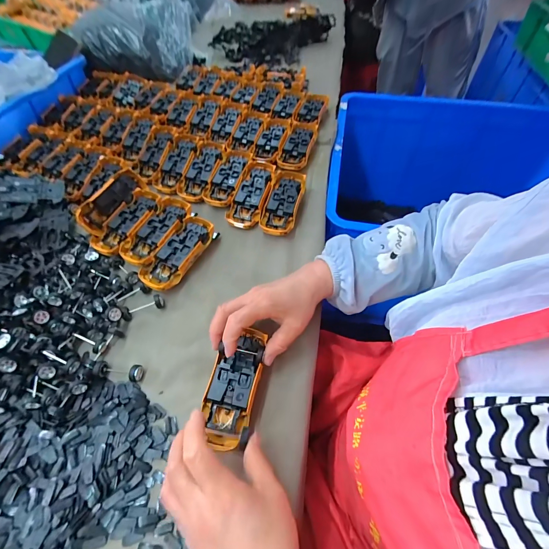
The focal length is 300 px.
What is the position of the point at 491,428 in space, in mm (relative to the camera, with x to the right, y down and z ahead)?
(132, 94, 184)

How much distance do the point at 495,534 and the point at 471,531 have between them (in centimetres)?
1.2

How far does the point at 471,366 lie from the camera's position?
22.9 centimetres

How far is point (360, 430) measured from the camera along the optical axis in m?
0.32

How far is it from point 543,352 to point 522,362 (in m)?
0.01

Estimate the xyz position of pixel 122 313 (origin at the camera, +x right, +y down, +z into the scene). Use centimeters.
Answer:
(-20.2, 5.2, 40.1)

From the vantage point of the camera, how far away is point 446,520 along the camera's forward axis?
190mm

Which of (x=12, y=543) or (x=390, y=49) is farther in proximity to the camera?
(x=390, y=49)

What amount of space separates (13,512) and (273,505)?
260 mm

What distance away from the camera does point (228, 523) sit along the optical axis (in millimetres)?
210

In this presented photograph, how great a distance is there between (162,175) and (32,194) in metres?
0.21

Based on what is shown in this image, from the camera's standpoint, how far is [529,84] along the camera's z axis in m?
0.88

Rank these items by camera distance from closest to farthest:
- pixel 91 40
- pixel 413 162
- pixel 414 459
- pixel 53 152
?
pixel 414 459
pixel 53 152
pixel 91 40
pixel 413 162

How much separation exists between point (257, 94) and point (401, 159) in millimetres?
456

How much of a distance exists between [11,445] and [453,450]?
0.41 metres

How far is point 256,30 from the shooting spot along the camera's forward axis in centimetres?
89.4

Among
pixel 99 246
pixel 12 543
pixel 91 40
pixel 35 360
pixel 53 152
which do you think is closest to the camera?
pixel 12 543

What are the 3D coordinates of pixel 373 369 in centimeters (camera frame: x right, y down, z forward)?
(14.0, 13.4, 42.8)

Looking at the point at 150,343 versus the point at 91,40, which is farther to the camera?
the point at 91,40

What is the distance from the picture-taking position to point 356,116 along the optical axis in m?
0.79

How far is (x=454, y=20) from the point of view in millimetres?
982

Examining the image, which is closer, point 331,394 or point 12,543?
point 12,543

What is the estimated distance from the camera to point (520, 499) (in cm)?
16.4
